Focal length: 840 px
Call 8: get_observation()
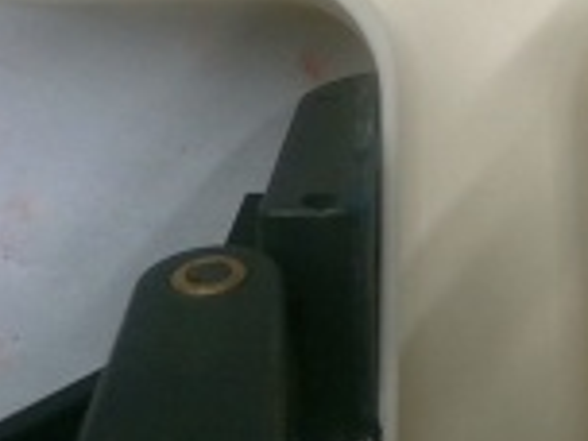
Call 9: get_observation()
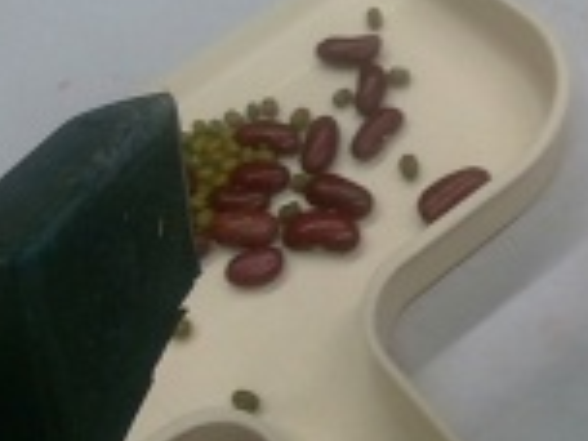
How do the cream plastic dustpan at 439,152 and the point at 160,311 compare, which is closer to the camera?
point at 160,311
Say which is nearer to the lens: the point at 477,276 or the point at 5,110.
point at 477,276
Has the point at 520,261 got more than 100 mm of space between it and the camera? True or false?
True.
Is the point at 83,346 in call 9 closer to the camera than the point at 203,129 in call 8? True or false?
True.
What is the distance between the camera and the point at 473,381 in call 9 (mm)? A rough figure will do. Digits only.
161
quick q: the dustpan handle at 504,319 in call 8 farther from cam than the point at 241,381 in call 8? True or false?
True.
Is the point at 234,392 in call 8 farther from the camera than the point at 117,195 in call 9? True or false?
False.
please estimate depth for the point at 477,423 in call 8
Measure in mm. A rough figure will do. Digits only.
98
